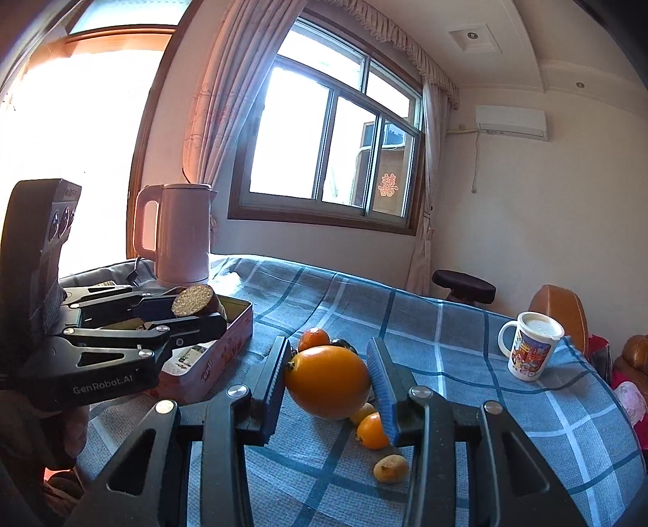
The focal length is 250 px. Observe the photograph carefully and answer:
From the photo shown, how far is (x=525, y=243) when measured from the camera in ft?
5.733

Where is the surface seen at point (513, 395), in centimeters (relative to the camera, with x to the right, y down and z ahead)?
(28.3, 17.5, 26.8)

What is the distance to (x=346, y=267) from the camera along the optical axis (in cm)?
189.4

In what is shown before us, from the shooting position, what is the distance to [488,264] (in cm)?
207.3

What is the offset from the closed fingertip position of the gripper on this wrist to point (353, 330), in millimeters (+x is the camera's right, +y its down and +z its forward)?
(45, 51, 294)

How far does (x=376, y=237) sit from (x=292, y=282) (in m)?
1.599

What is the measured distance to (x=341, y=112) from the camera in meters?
1.528

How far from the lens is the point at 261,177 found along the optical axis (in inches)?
53.21

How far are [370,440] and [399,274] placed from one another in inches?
91.33

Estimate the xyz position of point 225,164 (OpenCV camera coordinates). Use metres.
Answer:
(-0.476, -0.542, 1.018)

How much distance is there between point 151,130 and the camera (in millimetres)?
794

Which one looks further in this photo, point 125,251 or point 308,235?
point 308,235

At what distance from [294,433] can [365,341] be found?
22.1 centimetres

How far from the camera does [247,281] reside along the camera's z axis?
0.537 meters

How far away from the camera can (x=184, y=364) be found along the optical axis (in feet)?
0.847

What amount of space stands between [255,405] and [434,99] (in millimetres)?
2709

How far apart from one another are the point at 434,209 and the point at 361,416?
256.4 cm

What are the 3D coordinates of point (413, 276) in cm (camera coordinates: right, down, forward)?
(88.1, -2.7, 243.0)

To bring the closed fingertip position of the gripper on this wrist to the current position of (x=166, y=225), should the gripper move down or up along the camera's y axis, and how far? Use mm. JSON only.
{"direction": "up", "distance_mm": 152}

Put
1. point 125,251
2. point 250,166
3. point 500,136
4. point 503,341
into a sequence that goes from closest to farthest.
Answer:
point 503,341, point 125,251, point 250,166, point 500,136

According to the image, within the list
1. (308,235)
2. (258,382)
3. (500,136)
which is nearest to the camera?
(258,382)

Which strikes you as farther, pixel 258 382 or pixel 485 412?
pixel 258 382

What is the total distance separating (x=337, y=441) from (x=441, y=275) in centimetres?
201.2

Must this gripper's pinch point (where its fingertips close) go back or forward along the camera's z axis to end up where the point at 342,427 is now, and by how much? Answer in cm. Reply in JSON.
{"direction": "forward", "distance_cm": 8.7}

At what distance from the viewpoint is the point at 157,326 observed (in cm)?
11.8

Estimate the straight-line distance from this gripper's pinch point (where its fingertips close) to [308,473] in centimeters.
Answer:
12.8

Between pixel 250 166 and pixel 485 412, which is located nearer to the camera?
pixel 485 412
